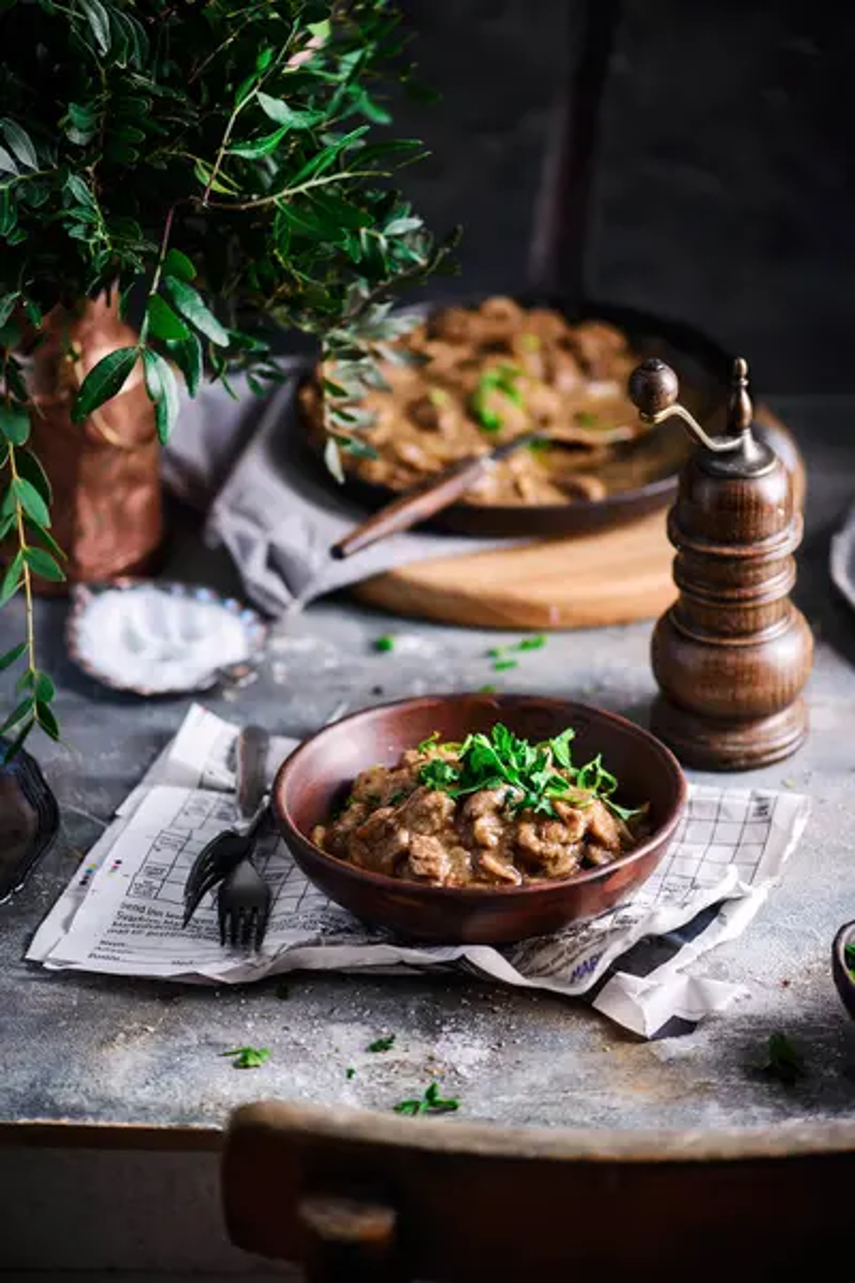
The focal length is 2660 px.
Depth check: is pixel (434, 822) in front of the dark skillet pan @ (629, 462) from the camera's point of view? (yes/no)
yes
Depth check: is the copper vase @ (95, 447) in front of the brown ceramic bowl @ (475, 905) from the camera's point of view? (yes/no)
no
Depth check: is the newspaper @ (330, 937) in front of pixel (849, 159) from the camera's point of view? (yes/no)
yes
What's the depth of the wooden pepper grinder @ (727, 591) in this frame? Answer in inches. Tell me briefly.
The range from the camera to the wooden pepper grinder @ (727, 591) is 45.5 in.
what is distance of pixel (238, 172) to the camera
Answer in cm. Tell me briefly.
In this image, the depth of pixel (238, 172) is roughly 113.3 cm.
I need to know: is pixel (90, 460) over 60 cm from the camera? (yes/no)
yes
